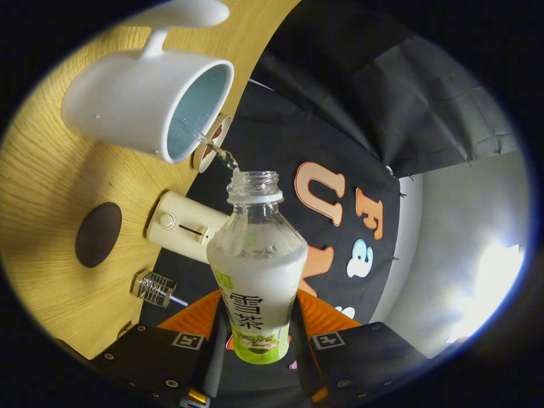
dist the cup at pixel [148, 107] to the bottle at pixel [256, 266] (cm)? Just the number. 8.6
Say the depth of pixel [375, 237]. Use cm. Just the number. 95.2
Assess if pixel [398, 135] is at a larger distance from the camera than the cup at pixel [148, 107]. yes
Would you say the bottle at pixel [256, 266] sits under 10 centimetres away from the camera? yes
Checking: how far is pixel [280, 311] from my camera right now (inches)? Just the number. 3.9
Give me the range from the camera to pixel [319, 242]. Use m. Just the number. 0.729
